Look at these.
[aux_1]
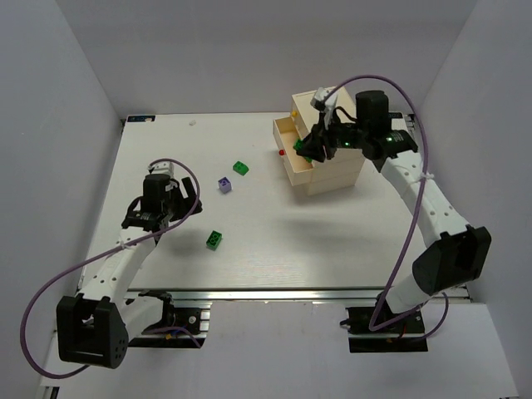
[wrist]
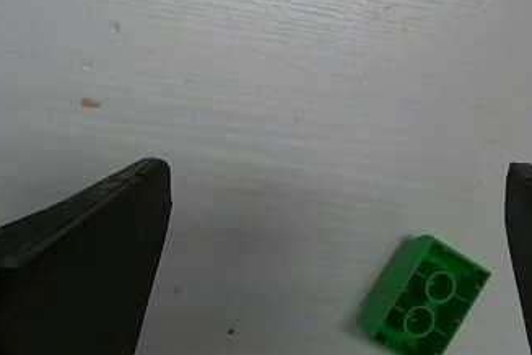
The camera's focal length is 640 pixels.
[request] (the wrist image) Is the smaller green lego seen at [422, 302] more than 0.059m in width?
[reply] No
